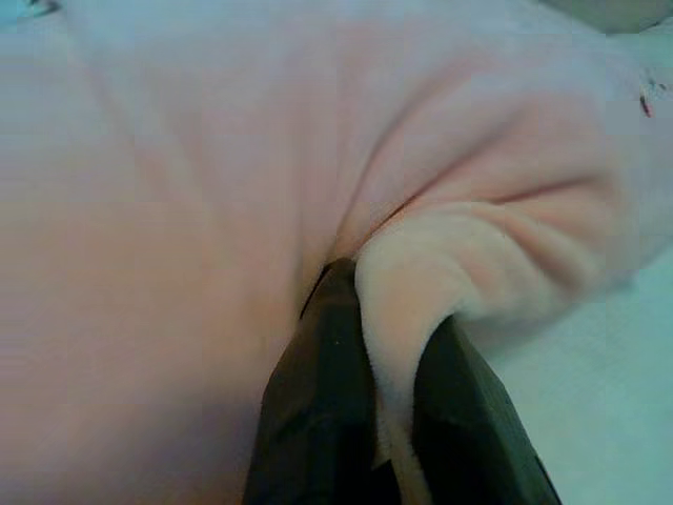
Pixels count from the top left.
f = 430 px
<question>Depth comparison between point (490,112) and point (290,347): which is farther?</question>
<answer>Point (490,112).</answer>
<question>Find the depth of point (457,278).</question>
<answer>3.0 inches.</answer>
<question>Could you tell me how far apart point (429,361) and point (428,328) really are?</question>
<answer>0.2 inches.</answer>
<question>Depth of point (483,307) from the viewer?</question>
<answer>3.2 inches.</answer>
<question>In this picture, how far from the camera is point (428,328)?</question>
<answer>2.6 inches.</answer>
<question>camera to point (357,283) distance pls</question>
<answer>2.9 inches.</answer>
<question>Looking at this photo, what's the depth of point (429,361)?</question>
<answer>2.5 inches.</answer>
